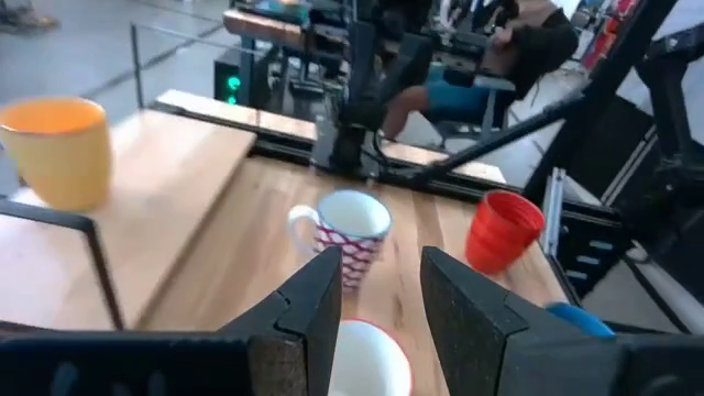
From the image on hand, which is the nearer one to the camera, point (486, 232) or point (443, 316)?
point (443, 316)

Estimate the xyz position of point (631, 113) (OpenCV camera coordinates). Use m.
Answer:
(1.907, -0.598, 2.423)

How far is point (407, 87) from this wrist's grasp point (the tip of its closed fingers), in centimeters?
29.9

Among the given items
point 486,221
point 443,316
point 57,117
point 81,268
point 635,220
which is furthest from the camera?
point 635,220

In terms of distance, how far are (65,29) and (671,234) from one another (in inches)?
168.39

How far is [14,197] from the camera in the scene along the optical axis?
387 mm

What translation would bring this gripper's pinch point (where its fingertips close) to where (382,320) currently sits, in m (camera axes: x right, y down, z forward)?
(0.023, 0.124, 0.315)

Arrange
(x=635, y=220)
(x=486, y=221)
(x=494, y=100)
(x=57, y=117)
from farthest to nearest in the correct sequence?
(x=494, y=100)
(x=635, y=220)
(x=486, y=221)
(x=57, y=117)

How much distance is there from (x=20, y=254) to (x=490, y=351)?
435 millimetres

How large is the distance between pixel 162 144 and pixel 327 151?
0.272 m

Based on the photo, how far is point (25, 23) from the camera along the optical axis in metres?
2.992

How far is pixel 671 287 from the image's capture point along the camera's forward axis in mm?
2144

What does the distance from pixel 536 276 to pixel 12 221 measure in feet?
2.199

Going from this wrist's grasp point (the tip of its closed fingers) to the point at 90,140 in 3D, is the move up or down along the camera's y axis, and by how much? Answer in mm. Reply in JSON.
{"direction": "up", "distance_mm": 80}

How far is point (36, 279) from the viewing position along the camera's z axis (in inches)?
12.52

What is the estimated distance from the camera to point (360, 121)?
59.3 cm

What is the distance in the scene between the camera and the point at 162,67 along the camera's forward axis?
2.959 metres

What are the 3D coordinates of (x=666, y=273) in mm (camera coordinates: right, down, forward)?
(1967, 458, 2226)

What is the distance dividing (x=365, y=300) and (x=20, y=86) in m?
2.888

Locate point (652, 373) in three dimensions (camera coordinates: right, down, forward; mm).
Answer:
(32, 18, 38)

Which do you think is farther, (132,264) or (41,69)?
(41,69)

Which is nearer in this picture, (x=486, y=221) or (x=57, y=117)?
(x=57, y=117)

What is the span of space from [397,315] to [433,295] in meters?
0.363

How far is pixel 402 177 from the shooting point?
661 millimetres

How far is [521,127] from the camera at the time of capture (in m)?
0.592

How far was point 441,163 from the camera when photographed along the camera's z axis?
643 mm

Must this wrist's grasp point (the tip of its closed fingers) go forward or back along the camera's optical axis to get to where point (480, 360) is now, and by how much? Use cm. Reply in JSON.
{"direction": "back", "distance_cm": 3.9}
